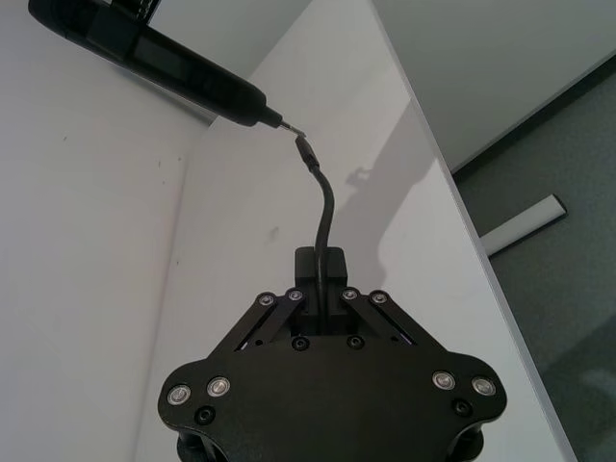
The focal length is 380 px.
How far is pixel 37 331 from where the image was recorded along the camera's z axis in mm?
541

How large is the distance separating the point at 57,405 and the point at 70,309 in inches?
6.01

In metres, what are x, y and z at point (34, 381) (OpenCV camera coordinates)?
(-0.364, 0.199, 0.500)

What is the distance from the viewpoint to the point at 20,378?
49.1 centimetres

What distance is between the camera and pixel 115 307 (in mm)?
666

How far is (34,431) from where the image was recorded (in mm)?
468

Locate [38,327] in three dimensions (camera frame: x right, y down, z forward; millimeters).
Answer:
(-391, 138, 546)

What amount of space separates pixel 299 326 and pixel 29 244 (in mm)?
641

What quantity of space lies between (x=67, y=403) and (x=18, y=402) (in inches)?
2.26

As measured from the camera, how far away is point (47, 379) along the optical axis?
1.685 feet

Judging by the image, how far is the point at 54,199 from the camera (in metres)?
0.696

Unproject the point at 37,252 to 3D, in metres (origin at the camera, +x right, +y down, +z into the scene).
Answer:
(-0.442, 0.033, 0.613)

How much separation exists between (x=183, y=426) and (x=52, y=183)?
0.775m

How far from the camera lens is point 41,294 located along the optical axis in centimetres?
58.1

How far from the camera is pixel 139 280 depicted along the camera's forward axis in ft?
2.436

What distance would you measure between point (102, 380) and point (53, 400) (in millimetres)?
72

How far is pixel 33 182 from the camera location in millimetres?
685

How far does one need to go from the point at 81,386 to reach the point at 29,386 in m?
0.066
